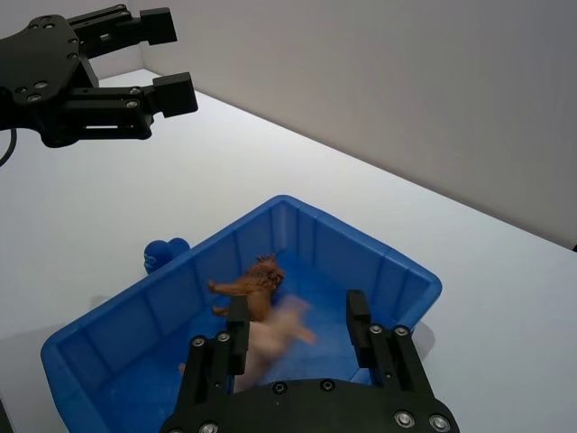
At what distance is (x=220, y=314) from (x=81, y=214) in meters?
0.26

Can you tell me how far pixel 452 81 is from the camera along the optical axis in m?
0.41

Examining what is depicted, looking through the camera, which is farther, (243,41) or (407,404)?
(243,41)

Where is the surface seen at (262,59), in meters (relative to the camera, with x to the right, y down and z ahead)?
(-0.040, -0.268, 0.599)

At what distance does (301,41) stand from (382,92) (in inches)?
5.95

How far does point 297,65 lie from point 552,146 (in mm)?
361

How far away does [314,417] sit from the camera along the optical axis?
100 millimetres

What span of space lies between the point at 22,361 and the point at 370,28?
522 mm

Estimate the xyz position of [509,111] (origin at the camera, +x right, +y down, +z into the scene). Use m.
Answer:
(0.245, -0.116, 0.387)

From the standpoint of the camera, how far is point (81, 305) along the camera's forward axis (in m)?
0.35

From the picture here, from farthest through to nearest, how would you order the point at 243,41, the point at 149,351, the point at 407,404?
the point at 243,41
the point at 149,351
the point at 407,404

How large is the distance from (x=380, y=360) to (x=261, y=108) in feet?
1.93

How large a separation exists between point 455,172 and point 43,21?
449 mm

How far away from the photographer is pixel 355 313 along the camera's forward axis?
15.7 cm

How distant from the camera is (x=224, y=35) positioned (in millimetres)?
635

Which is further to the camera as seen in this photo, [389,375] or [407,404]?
[389,375]

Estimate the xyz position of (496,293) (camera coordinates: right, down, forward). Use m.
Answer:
(0.211, 0.077, 0.355)

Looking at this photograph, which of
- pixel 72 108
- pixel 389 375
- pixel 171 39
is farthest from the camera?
pixel 171 39

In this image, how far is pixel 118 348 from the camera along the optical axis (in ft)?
0.92

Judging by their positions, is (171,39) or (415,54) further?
(415,54)

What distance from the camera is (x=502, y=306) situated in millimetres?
343

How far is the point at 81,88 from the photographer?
170 millimetres

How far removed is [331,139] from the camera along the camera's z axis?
58.0cm
